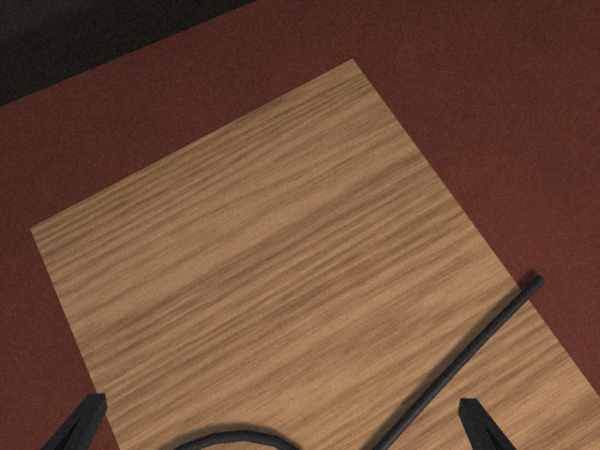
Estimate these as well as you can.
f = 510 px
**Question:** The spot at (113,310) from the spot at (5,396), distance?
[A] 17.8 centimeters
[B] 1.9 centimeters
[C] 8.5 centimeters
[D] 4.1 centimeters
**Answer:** C

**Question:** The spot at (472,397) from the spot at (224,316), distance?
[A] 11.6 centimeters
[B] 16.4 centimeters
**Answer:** B

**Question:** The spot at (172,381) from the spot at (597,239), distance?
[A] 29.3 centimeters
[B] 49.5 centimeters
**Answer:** A

